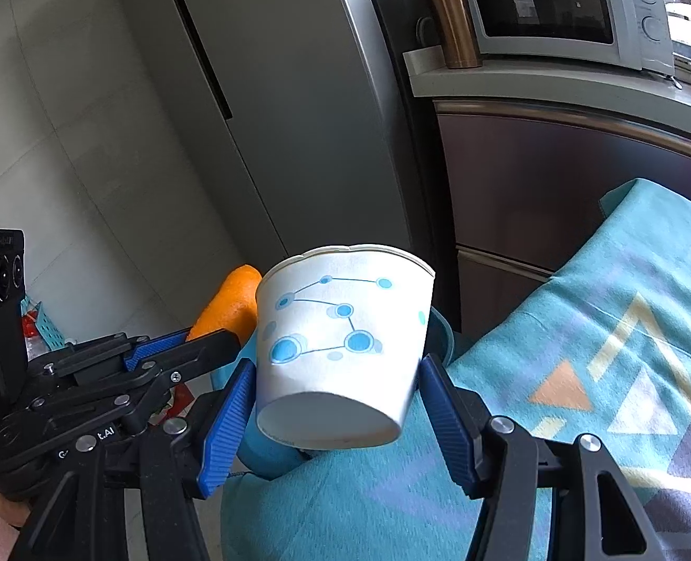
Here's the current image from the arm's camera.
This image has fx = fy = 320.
dist the spot at [537, 525] to the teal patterned cloth at pixel [571, 367]?
1) 5cm
2) 8cm
2) 8cm
dist the paper cup at pixel [342, 340] to the spot at [516, 157]?
1) 24cm
2) 50cm
3) 102cm
4) 12cm
2) 50cm
dist the spot at [509, 349] to the spot at [201, 186]?
1) 130cm
2) 248cm
3) 68cm
1) 130cm
dist the spot at [342, 73] to the spot at [216, 270]?
1) 110cm
2) 163cm
1) 110cm
How far away from the viewer does the paper cup at pixel [342, 340] sit?
1) 18cm
2) 10cm
2) 10cm
Give me the depth of the teal patterned cloth at pixel [571, 367].
1) 14cm
2) 6cm
1) 14cm
camera to the spot at [201, 186] distance pls
1) 226cm
2) 119cm
2) 119cm
